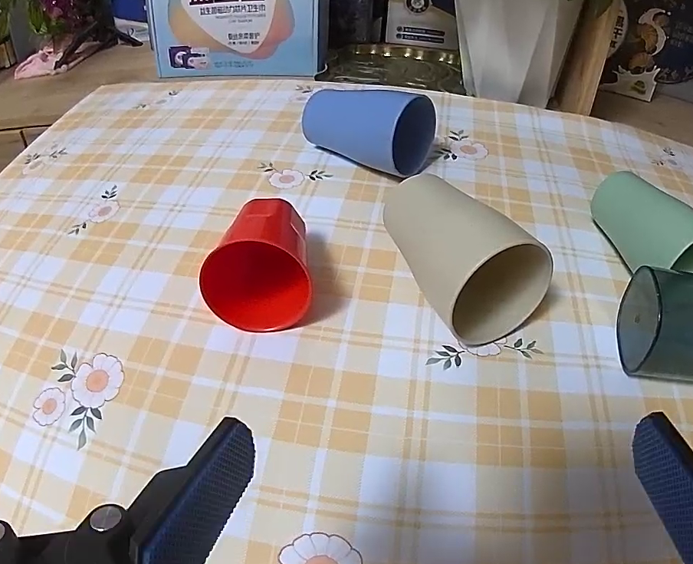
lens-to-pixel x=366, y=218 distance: 35.7 cm
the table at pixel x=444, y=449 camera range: 22.5 cm
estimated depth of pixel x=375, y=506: 20.6 cm
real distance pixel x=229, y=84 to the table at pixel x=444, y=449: 51.1 cm
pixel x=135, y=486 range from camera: 21.2 cm
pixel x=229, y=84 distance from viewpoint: 55.5 cm
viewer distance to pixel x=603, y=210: 32.2 cm
